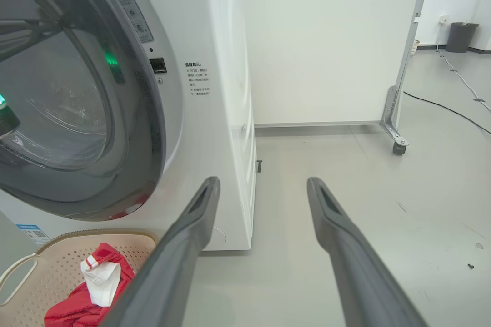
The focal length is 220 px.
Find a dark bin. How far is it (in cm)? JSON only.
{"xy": [461, 33], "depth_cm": 221.5}
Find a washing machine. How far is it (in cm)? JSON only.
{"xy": [132, 128], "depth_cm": 27.6}
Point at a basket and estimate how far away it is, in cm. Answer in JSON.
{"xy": [53, 277], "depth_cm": 46.1}
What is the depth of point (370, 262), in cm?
6.3
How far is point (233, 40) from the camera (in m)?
0.37
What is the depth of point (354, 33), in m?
0.76
